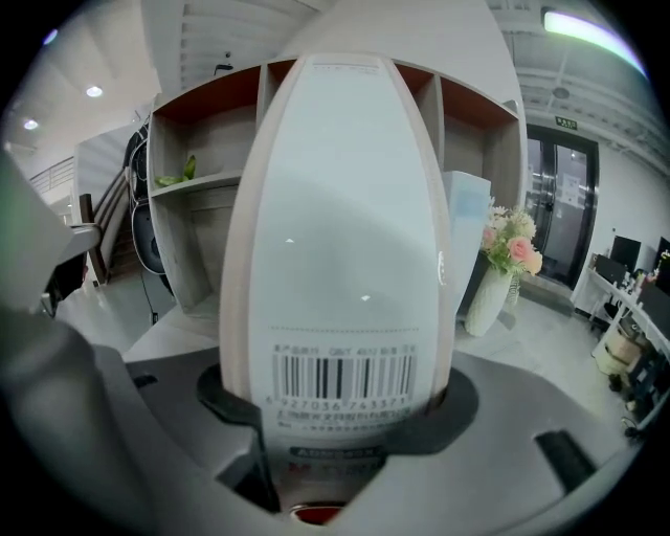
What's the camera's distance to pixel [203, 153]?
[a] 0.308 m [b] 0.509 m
a

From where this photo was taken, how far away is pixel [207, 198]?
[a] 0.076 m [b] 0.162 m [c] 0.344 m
c

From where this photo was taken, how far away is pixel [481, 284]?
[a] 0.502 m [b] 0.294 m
b

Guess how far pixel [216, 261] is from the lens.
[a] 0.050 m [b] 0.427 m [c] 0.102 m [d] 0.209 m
b

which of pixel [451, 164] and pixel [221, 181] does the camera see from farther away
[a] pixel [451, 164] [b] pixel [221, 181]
a

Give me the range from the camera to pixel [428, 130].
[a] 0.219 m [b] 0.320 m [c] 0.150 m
a

